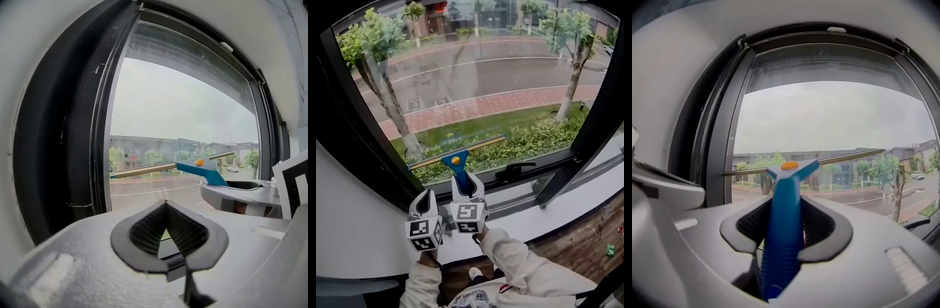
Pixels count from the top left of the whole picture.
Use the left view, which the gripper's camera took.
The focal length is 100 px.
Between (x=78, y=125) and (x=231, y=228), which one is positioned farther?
(x=78, y=125)

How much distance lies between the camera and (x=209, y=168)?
150 millimetres

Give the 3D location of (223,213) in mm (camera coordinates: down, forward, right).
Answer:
(51, 63, 57)

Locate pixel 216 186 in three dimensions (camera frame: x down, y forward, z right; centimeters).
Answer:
(4.8, 12.3, 9.2)

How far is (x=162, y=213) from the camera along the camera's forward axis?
0.093m

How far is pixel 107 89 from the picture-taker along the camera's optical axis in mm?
120

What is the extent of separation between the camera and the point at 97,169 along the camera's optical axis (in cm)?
11.5

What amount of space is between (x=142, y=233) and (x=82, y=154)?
9.6cm

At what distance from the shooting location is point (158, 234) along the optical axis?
0.087 metres

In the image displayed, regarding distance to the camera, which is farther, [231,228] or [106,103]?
[106,103]

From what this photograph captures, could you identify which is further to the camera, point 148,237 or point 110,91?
point 110,91

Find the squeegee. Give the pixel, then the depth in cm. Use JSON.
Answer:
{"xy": [200, 171], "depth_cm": 15.2}

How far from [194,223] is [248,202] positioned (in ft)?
0.216

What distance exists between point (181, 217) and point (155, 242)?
0.042 metres

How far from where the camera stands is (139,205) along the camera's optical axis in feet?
0.307

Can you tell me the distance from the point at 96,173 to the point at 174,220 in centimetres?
10.4

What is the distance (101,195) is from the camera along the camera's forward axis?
0.118 meters

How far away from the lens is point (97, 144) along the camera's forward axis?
11.7 cm
